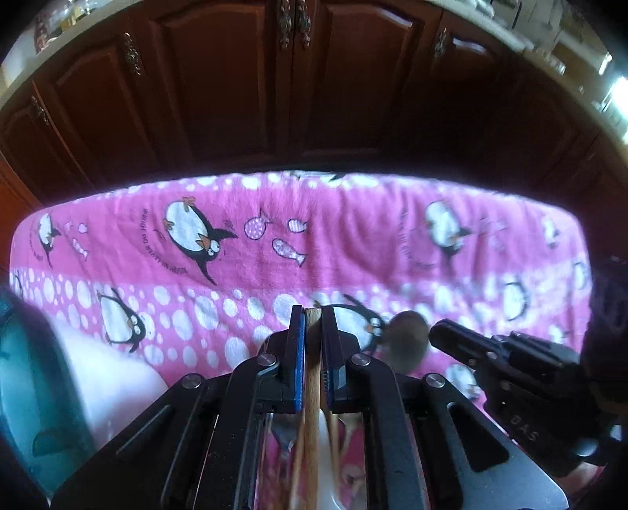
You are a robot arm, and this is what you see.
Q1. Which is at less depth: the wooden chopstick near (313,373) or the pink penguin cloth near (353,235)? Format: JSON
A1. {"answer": "wooden chopstick"}

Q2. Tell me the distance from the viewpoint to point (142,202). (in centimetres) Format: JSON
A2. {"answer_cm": 14.8}

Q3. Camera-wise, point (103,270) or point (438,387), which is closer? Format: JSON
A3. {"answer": "point (438,387)"}

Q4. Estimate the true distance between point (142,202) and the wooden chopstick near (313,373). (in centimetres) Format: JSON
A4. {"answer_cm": 16.8}

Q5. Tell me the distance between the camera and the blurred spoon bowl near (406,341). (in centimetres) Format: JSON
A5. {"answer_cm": 16.6}

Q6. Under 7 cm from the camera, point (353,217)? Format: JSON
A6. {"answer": false}

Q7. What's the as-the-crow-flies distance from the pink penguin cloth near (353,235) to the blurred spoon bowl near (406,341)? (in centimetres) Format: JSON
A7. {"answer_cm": 9.1}

